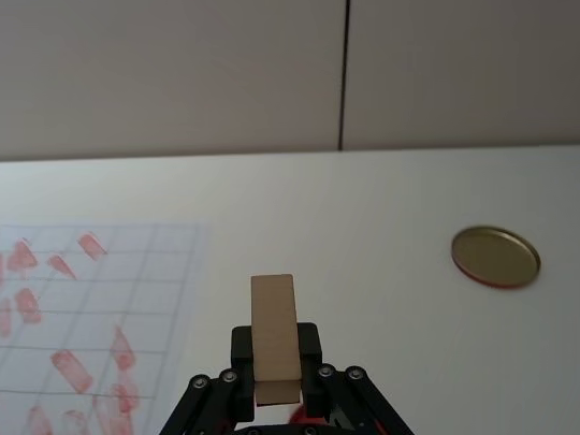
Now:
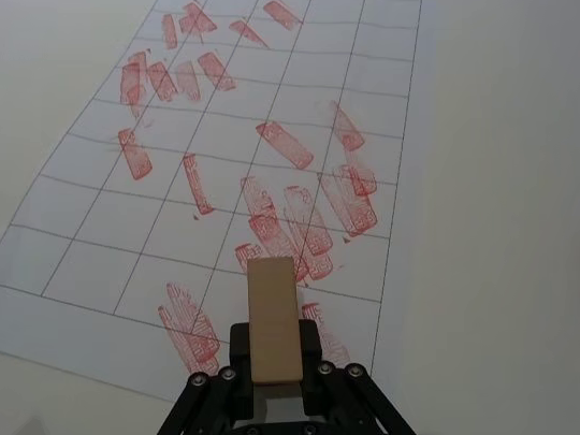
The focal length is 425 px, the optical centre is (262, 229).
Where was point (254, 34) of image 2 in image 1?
[66, 267]
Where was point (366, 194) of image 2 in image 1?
[129, 410]
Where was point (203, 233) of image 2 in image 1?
out of view
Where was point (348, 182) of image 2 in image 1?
[116, 400]
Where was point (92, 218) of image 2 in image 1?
out of view
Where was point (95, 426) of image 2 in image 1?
out of view
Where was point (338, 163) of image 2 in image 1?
[111, 383]
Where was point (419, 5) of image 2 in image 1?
[194, 232]
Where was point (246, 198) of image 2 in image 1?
[30, 428]
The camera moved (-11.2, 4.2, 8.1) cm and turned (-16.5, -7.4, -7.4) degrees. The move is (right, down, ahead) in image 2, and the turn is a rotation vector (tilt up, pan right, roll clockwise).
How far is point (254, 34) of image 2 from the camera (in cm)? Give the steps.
In image 1: (66, 267)
Lens distortion: small
Without the rotation = (66, 267) rotated by (16.5, 7.4, 7.4) degrees = (130, 123)
Shift in x = 130 - 254 = -124 px
Pixels from centre = 130 - 262 = -132 px
Depth = (focal length * move right - pixels from centre * move ahead) / shift = (425 * (-11.2) - (-132) * 8.1) / (-124) = (-4760 - (-1069.2)) / (-124) = -3690.8 / (-124) = 29.8 cm
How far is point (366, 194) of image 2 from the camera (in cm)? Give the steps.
In image 1: (129, 410)
Lens distortion: small
Without the rotation = (129, 410) rotated by (16.5, 7.4, 7.4) degrees = (182, 262)
Shift in x = 182 - 366 = -184 px
Pixels from centre = 182 - 262 = -80 px
Depth = (focal length * move right - pixels from centre * move ahead) / shift = (425 * (-11.2) - (-80) * 8.1) / (-184) = (-4760 - (-648)) / (-184) = -4112 / (-184) = 22.3 cm
